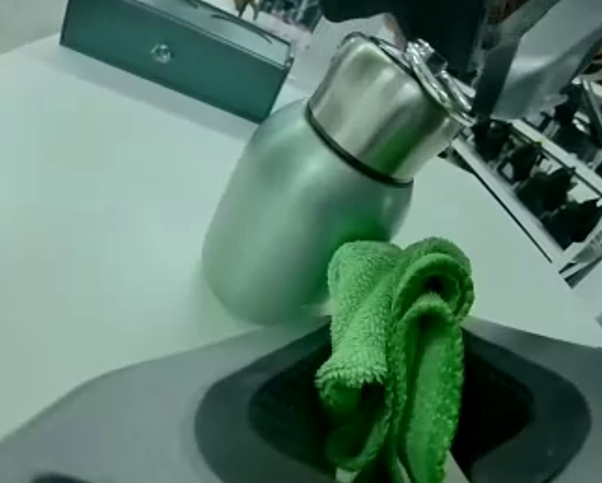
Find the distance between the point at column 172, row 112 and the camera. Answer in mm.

Around 242 mm

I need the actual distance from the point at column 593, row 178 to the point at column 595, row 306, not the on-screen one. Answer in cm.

Around 81.3 cm

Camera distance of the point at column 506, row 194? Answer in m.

Around 1.438 m

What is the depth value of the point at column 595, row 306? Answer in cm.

Around 110.6 cm

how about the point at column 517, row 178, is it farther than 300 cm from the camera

No

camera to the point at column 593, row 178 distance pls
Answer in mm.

Around 872 mm

